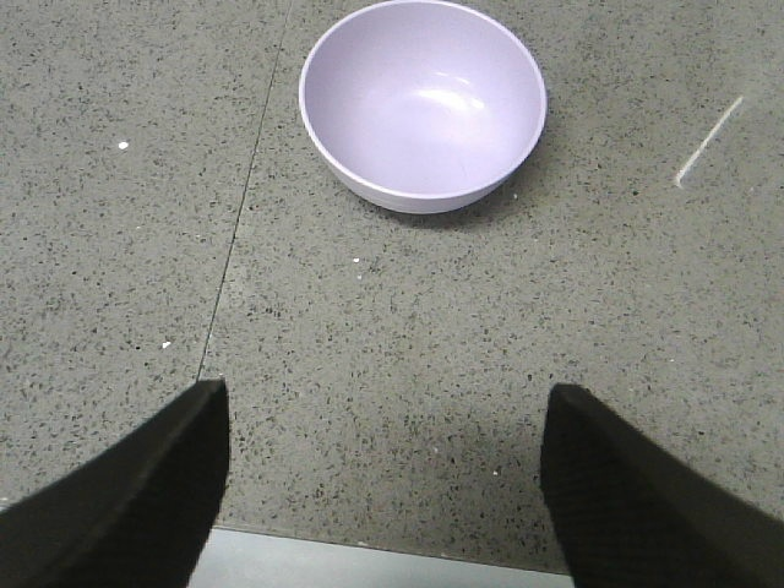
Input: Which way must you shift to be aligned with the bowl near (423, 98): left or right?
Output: right
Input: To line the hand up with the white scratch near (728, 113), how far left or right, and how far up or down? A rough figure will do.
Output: right 23 centimetres, up 2 centimetres
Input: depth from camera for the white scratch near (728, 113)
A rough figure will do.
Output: 41 centimetres
